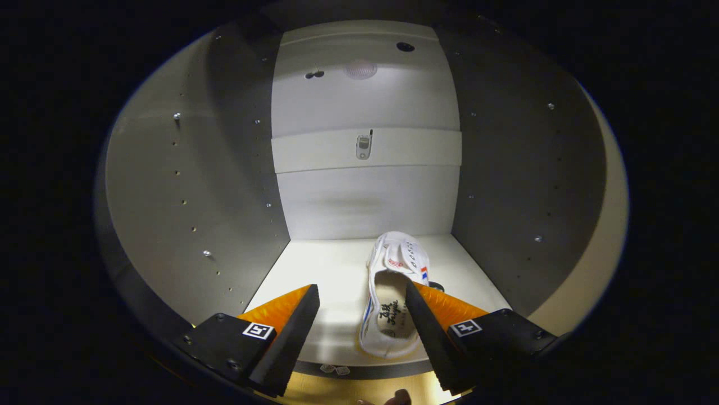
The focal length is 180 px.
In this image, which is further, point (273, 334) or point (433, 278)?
point (433, 278)

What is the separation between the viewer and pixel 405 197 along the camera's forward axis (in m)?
0.318

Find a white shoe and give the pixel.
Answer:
(392, 292)

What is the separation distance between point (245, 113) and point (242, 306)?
0.302 m

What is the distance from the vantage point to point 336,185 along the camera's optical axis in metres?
0.311

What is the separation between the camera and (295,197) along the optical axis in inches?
12.64

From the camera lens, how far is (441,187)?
1.018 ft

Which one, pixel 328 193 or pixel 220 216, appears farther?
pixel 328 193

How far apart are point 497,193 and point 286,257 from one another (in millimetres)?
351

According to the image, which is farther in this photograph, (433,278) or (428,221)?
(428,221)

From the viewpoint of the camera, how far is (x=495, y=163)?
19.7 centimetres

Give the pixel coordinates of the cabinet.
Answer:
(196, 186)

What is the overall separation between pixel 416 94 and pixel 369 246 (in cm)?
32.1

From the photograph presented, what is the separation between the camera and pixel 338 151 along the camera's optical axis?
287mm

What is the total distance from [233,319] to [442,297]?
0.449ft

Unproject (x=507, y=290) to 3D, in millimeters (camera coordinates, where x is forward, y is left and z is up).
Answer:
(163, -188, -121)

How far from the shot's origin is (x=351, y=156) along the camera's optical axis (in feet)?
0.953

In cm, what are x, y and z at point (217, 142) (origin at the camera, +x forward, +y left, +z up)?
(14.8, 17.0, 9.0)

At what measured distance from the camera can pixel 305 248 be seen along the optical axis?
12.80 inches
